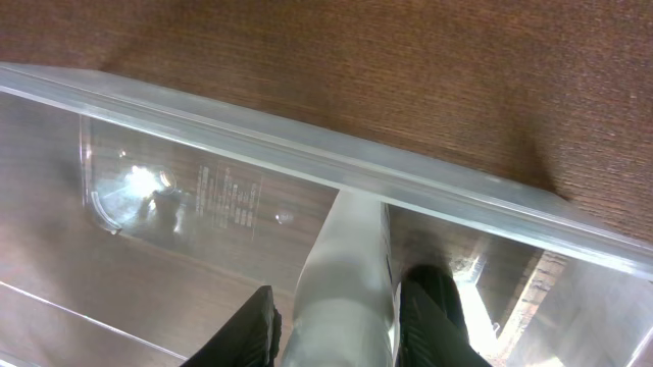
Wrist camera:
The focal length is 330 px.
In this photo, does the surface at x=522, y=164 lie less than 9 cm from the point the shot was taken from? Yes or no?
no
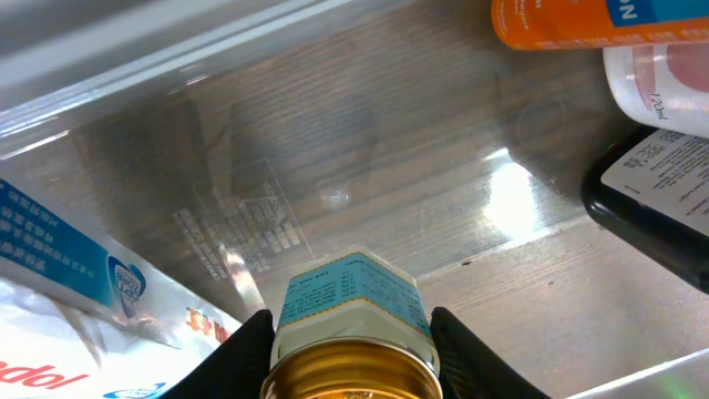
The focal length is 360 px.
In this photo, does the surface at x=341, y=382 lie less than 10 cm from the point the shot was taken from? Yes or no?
yes
